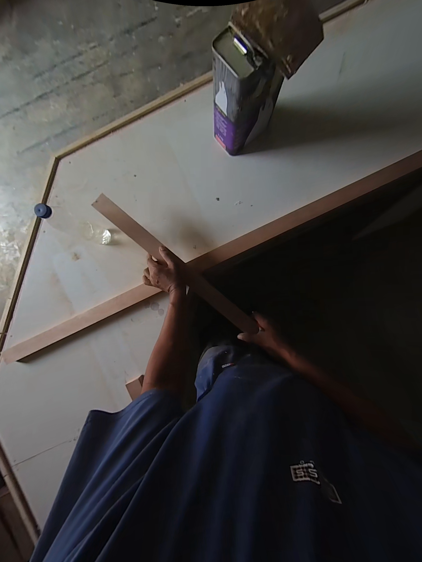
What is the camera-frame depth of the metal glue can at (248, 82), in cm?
49.2
